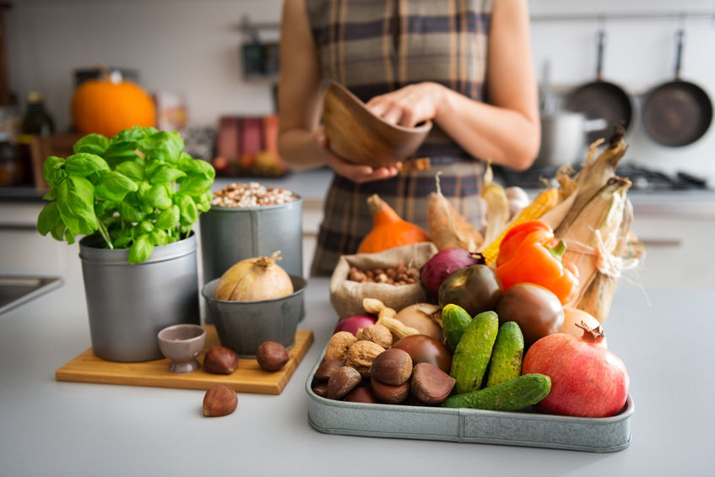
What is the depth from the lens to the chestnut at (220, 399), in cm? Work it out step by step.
Edge pixels: (202, 401), (238, 401)
True size across the view ≈ 3.3 cm
Size in the image = 238 - 202 = 36 px
Focal length ≈ 670 px
Depth = focal length * true size / size in the image = 670 * 3.3 / 36 = 61.4 cm
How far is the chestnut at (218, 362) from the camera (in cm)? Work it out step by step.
Edge pixels: (202, 360), (238, 360)
True size across the view ≈ 3.7 cm
Size in the image = 238 - 202 = 36 px
Depth = focal length * true size / size in the image = 670 * 3.7 / 36 = 68.9 cm
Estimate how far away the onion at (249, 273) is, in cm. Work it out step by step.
Edge pixels: (214, 297), (290, 277)
True size across the view ≈ 9.2 cm
Size in the image = sqrt((290 - 214)^2 + (297 - 277)^2) = 79 px
Depth = focal length * true size / size in the image = 670 * 9.2 / 79 = 78.0 cm
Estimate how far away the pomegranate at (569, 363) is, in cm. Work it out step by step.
Edge pixels: (521, 372), (628, 372)
True size across the view ≈ 9.4 cm
Size in the image = 628 - 521 = 107 px
Depth = focal length * true size / size in the image = 670 * 9.4 / 107 = 58.9 cm
